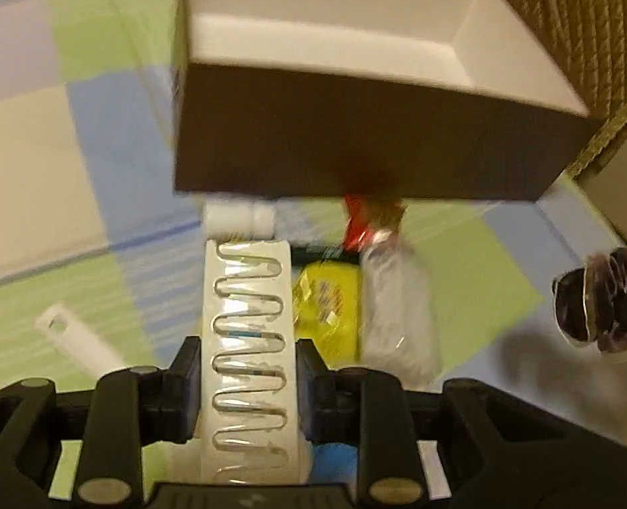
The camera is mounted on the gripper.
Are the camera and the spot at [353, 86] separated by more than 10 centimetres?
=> yep
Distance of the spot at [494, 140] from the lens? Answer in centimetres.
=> 35.8
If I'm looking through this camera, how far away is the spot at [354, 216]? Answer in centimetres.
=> 36.2
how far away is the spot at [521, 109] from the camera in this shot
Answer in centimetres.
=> 33.2
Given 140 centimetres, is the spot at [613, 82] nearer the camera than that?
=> yep
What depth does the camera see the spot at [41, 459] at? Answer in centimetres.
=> 7.3
